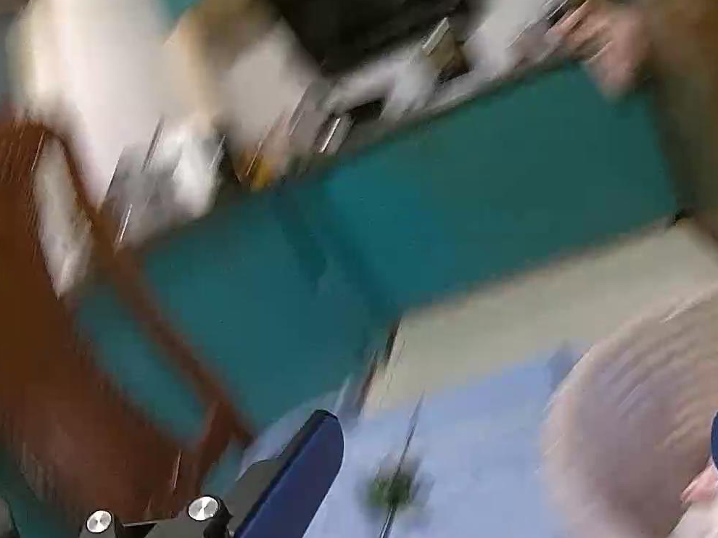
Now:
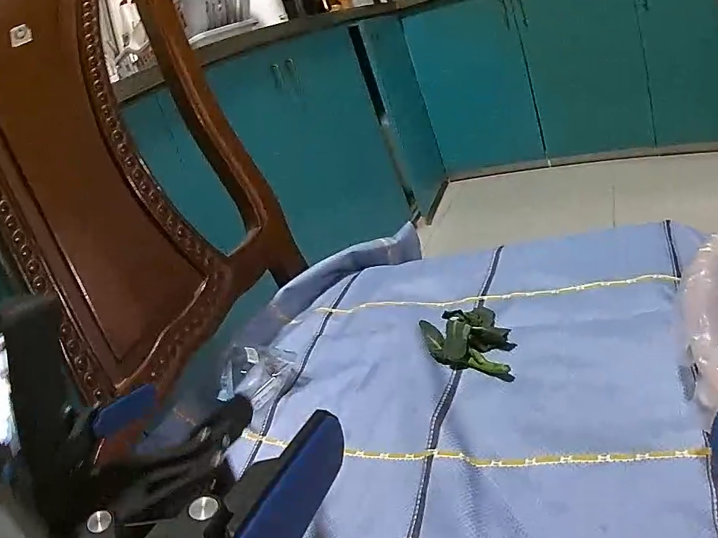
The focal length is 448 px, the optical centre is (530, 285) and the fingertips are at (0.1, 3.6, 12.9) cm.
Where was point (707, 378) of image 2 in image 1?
[566, 526]
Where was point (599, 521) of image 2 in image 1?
out of view
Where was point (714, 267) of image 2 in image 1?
[569, 413]
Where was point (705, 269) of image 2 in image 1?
[560, 419]
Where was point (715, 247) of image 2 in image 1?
[567, 393]
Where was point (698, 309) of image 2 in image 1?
[556, 463]
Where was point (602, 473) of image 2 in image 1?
out of view
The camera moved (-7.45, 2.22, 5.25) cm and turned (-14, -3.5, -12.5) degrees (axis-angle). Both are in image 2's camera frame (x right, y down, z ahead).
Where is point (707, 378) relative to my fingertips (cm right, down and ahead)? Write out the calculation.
Match in image 1: (566, 526)
Lens distortion: too large to triangulate
Depth: about 19.9 cm
Right of the camera: about 8.5 cm
Down from the camera: about 4.5 cm
Offset = (right, down, depth) - fingertips = (8.5, 4.5, 19.9) - (0.1, 3.6, 12.9) = (8.4, 0.9, 7.0) cm
Is that point where the fingertips would close? no
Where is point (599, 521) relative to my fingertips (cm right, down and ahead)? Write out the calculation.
Match in image 1: out of view, so can't triangulate
Depth: about 19.8 cm
Right of the camera: about 3.4 cm
Down from the camera: about 11.7 cm
Offset = (right, down, depth) - fingertips = (3.4, 11.7, 19.8) - (0.1, 3.6, 12.9) = (3.3, 8.1, 6.9) cm
Is that point where the fingertips would close? no
